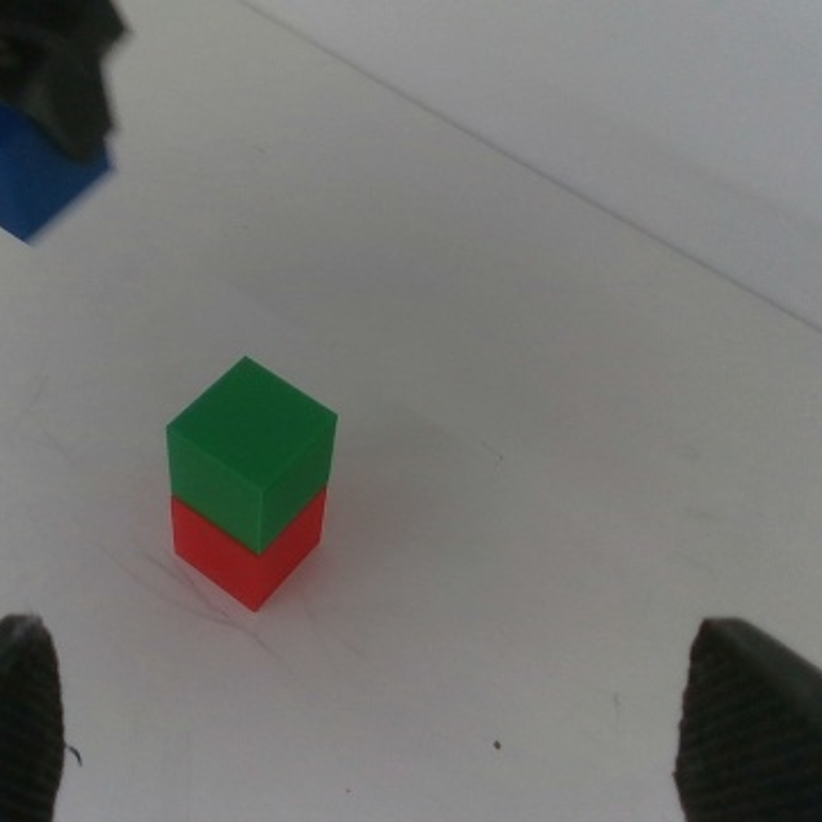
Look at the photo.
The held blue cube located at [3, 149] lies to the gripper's left.
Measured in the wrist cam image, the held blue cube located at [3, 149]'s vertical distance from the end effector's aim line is 3.8 cm up.
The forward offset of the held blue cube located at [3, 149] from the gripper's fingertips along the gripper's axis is 23.4 cm.
